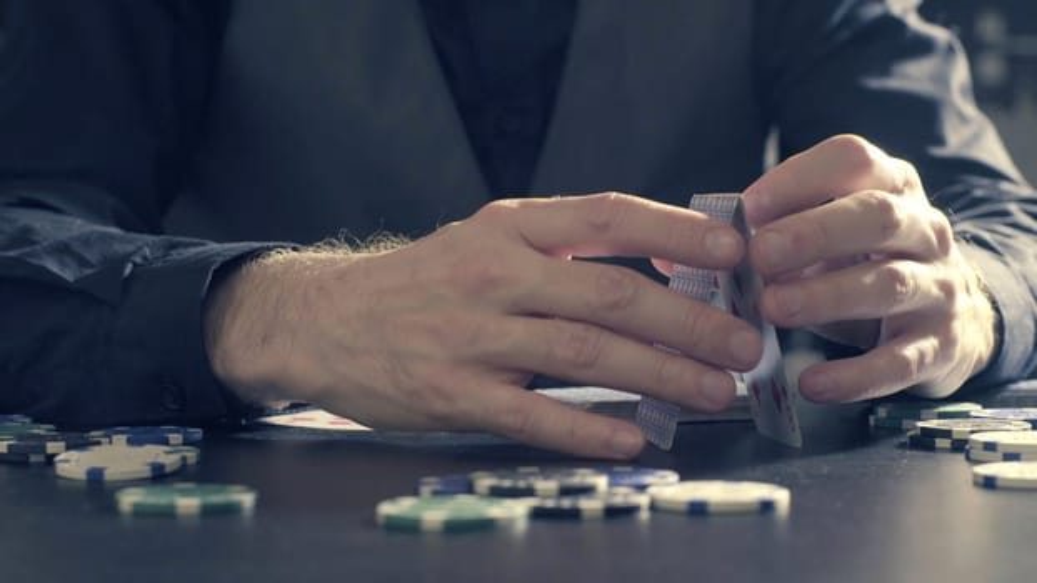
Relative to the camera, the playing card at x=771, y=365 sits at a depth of 72.2 cm.
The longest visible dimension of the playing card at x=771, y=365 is 8.0 cm.
